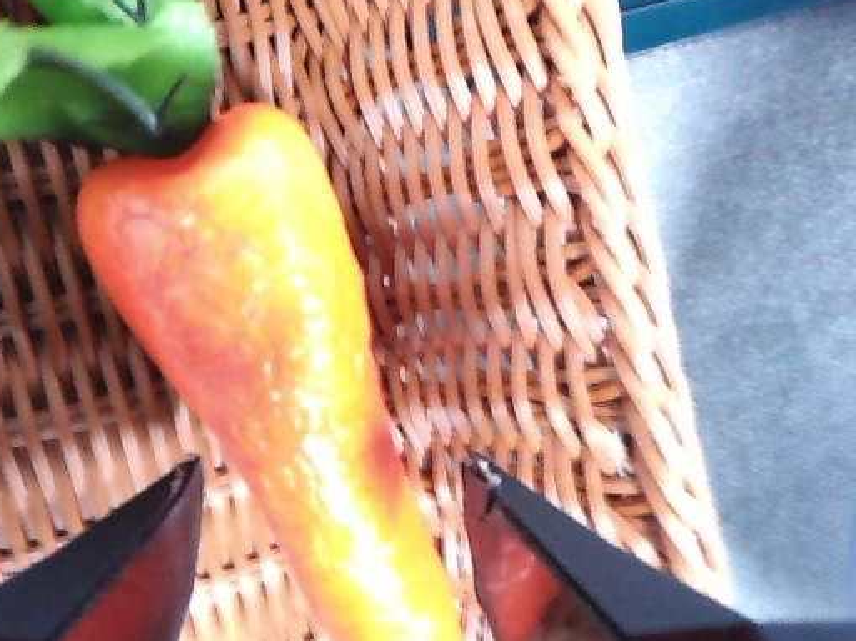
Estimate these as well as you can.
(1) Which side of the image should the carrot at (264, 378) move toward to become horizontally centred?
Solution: right
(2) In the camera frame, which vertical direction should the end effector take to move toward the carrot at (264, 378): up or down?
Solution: up
